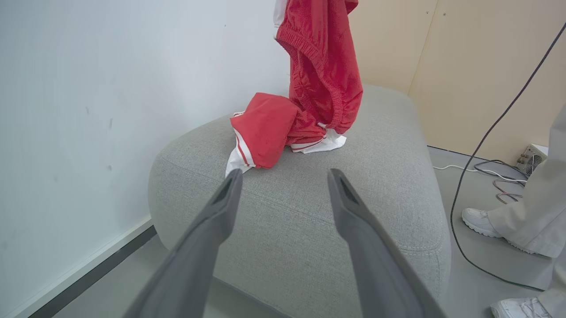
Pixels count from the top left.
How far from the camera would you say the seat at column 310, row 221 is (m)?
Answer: 0.309 m
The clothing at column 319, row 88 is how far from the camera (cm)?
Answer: 33.7 cm
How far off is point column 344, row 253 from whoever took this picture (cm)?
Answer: 29.3 cm
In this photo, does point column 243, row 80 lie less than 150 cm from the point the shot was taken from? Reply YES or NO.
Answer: YES
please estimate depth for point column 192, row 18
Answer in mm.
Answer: 520 mm
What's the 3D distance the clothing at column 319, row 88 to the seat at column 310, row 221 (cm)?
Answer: 20.6 cm
